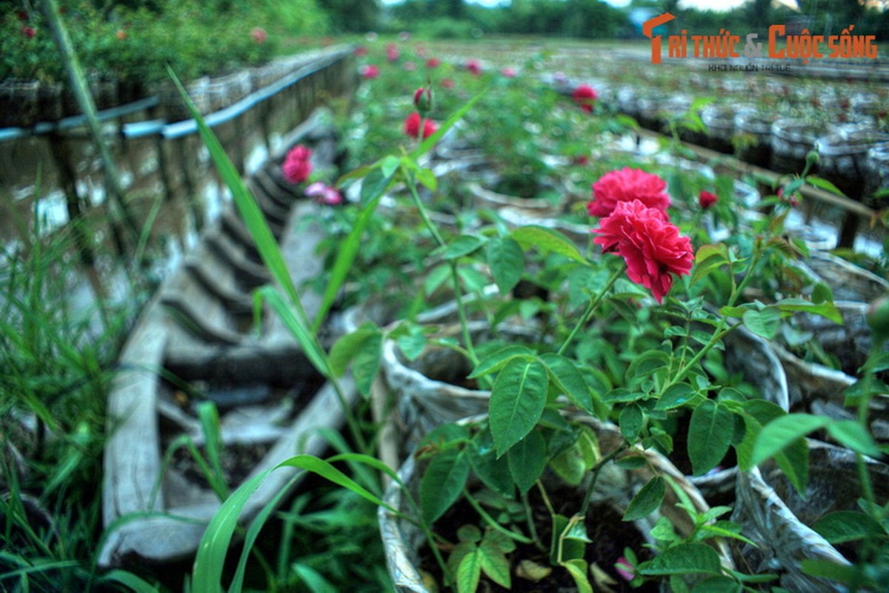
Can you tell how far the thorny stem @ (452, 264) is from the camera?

27 inches

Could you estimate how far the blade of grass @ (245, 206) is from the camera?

28 inches

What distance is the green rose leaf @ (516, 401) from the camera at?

19 inches

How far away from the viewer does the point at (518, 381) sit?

19 inches

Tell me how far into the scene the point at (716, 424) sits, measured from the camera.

18 inches

